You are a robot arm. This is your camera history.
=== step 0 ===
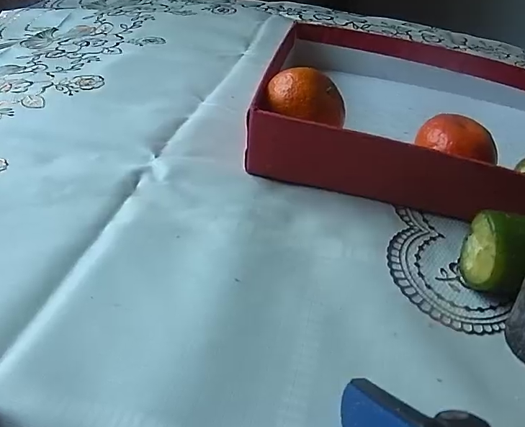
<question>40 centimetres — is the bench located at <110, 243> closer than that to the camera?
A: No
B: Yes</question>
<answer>B</answer>
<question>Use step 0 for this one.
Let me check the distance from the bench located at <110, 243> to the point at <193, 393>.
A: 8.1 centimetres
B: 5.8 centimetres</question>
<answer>A</answer>
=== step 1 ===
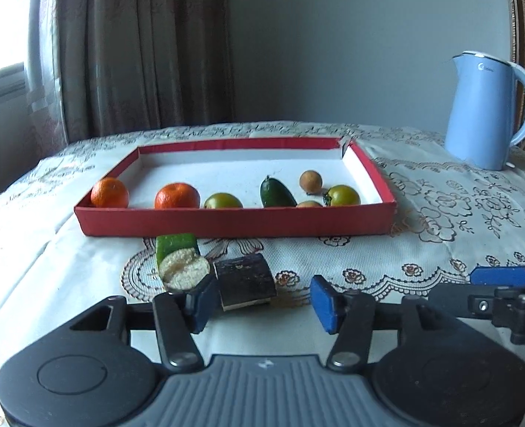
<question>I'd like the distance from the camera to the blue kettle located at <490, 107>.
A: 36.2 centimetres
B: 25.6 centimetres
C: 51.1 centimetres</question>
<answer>A</answer>
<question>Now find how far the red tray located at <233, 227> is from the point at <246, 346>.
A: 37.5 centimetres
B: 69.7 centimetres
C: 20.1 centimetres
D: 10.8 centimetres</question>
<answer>D</answer>
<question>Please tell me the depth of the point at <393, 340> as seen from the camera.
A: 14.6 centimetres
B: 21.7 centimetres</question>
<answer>A</answer>
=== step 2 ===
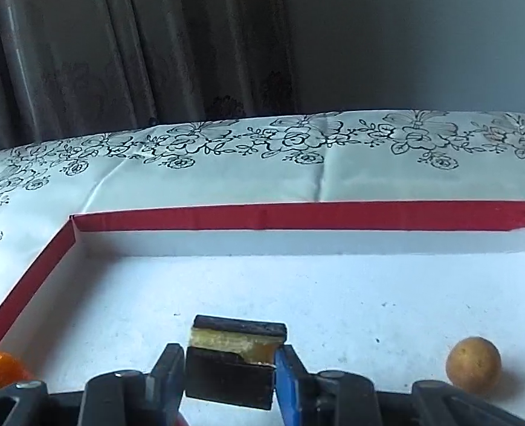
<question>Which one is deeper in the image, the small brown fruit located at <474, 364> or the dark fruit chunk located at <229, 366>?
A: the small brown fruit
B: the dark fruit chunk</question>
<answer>A</answer>
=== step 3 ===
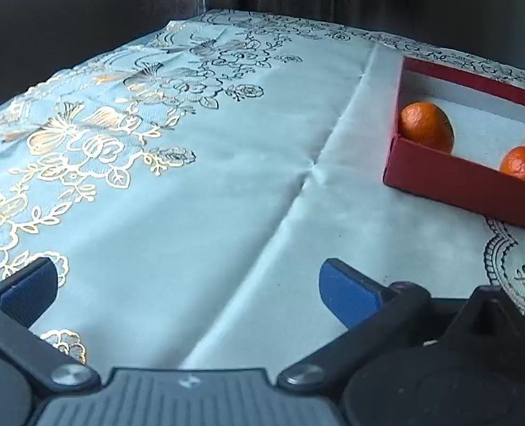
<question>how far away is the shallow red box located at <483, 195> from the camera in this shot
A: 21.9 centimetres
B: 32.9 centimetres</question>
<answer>A</answer>
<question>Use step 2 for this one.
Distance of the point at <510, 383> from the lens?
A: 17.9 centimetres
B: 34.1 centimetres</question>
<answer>A</answer>
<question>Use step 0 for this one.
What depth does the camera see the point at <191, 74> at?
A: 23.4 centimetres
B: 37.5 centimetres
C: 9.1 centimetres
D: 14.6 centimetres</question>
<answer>B</answer>
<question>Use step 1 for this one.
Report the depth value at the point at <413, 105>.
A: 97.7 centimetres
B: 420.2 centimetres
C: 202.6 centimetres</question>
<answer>A</answer>
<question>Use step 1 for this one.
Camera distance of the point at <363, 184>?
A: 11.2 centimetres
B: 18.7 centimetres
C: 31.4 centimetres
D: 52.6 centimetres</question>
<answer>C</answer>
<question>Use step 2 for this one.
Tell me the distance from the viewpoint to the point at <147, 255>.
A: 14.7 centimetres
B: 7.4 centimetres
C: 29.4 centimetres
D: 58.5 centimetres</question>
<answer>C</answer>
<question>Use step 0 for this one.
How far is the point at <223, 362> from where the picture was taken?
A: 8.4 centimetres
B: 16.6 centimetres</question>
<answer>B</answer>
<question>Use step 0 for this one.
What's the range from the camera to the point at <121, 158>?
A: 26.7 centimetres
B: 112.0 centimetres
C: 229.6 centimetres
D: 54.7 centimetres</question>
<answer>A</answer>
